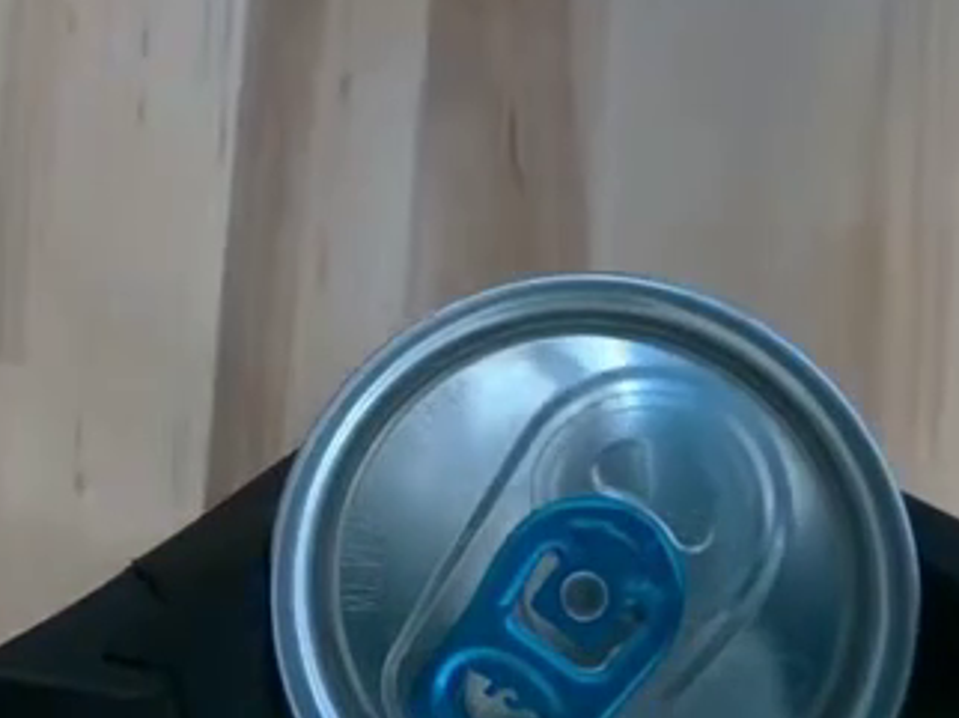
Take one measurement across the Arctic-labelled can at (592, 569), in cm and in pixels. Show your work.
Physical size ≈ 4.8 cm
Edges: (275, 569), (915, 569)
Size in the image = 915 - 275 = 640 px
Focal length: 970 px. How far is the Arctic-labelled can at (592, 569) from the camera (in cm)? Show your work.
Distance from the camera = focal length · physical size / size in the image = 970 · 4.8 / 640 = 7.3 cm
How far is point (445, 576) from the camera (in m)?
0.076
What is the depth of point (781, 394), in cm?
7.5
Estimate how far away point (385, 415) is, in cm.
7.7
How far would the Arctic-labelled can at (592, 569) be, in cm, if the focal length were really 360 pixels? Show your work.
Distance from the camera = focal length · physical size / size in the image = 360 · 4.8 / 640 = 2.7 cm
